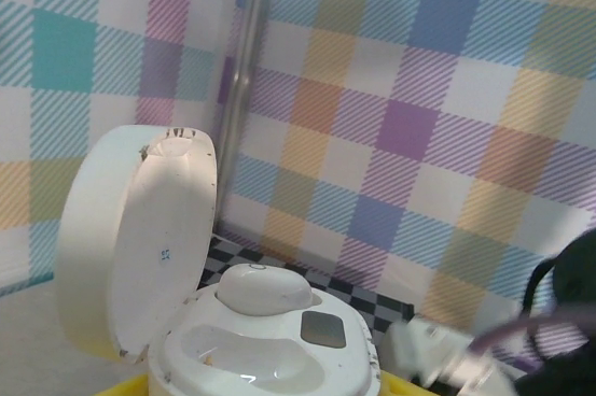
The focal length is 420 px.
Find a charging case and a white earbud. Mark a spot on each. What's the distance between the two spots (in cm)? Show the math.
Charging case: at (264, 373), depth: about 6.1 cm
White earbud: at (252, 290), depth: about 7.8 cm
Difference in the image plane: about 1.0 cm
Depth difference = 7.8 - 6.1 = 1.7 cm
Total distance = sqrt(difference in the image plane^2 + depth difference^2) = sqrt(1.0^2 + 1.7^2) = 2.0 cm
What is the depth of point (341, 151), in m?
0.801
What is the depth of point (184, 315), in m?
0.076
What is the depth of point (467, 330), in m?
0.756
